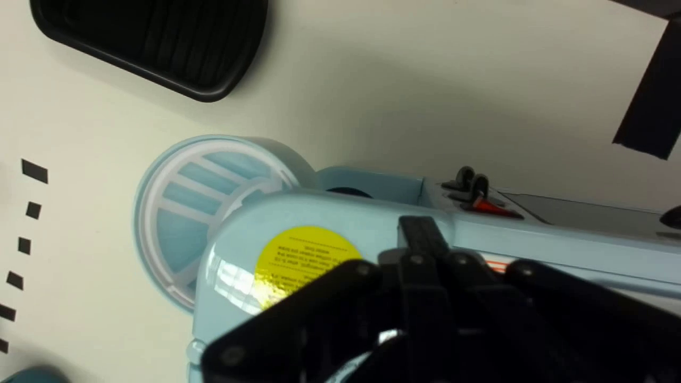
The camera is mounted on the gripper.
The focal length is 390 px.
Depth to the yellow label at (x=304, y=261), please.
It's about 8.4 inches away.
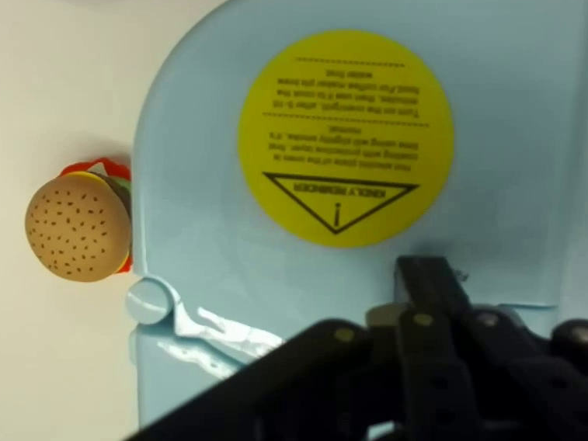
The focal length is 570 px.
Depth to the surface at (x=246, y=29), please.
It's about 6.7 inches away.
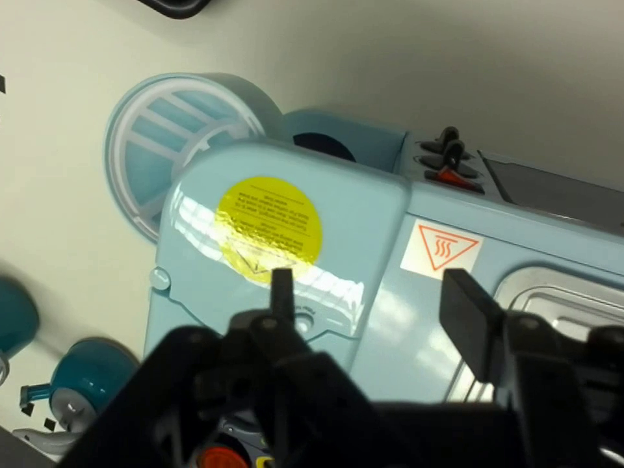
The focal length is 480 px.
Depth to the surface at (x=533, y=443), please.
It's about 3.1 inches away.
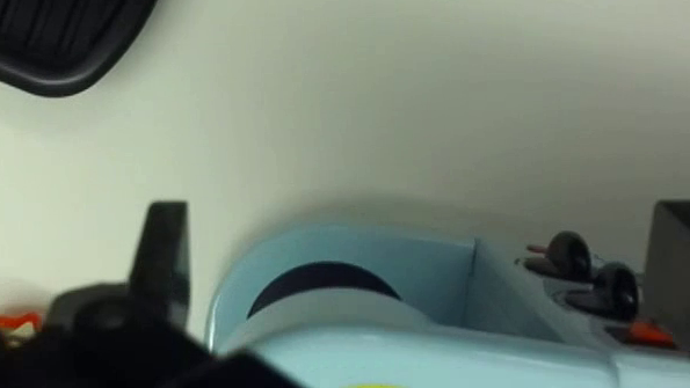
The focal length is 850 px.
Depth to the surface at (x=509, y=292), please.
It's about 15.1 inches away.
